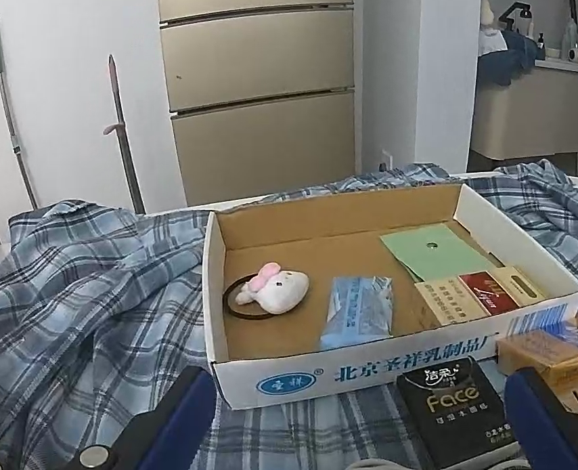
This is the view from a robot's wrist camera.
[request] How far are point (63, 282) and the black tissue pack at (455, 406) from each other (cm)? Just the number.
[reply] 31.3
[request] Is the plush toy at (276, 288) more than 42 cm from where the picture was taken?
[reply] no
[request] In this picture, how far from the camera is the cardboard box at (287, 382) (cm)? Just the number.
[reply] 21.1
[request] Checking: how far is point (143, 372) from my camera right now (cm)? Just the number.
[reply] 25.5
